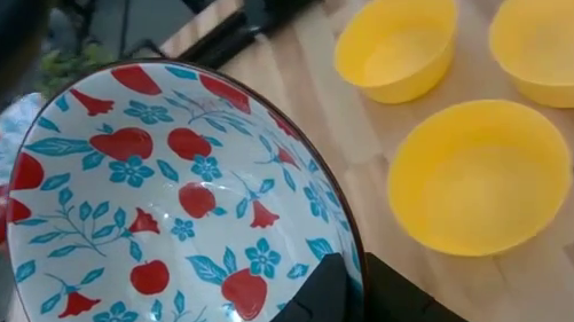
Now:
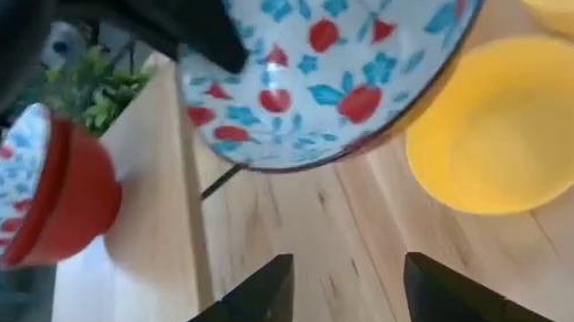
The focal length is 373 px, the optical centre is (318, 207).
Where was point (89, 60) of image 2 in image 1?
[86, 54]
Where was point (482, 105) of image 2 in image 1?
[459, 154]
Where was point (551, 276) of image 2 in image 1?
[504, 318]
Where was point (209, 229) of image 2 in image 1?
hidden
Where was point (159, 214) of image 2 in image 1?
hidden
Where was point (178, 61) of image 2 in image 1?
moved
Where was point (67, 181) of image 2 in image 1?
hidden
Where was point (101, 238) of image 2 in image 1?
hidden
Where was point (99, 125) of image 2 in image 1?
hidden
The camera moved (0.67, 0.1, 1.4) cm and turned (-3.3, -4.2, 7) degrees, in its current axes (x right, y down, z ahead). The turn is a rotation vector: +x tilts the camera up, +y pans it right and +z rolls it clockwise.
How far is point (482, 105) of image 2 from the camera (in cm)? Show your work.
Match in image 1: (459, 154)
Lens distortion: small
Corrected for the turn = (459, 154) rotated by (3.3, 4.2, -7) degrees = (484, 111)
Parallax in y = 111 − 105 = 6 px, too small to triangulate
Depth ≈ 28.0 cm
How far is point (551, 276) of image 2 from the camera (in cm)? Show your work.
Match in image 1: (504, 318)
Lens distortion: small
Corrected for the turn = (504, 318) rotated by (3.3, 4.2, -7) degrees = (548, 273)
Parallax in x = 548 − 551 = -3 px, too small to triangulate
Depth ≈ 23.0 cm
